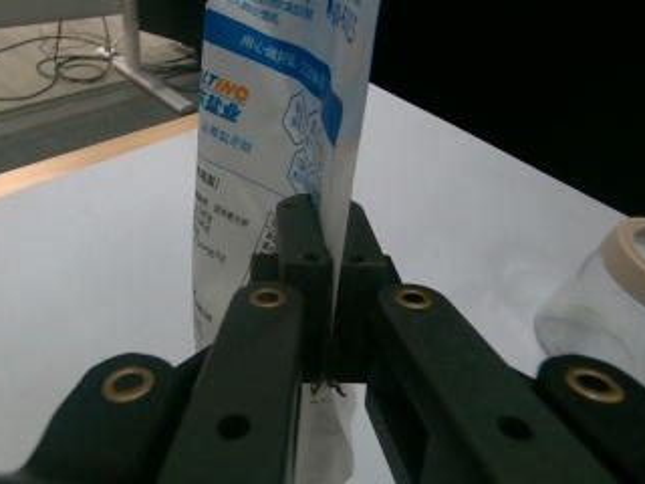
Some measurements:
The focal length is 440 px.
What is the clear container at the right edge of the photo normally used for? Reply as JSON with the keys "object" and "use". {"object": "clear container", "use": "storing or holding things such as food"}
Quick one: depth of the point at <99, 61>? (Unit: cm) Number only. 185.5
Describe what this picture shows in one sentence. A dark gripper holds a white and blue packet with Chinese writing upright over a white table, with a clear container off to the right and cables on the floor in the background.
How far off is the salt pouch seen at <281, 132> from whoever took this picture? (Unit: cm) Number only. 12.6
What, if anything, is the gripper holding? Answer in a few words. A white and blue packet
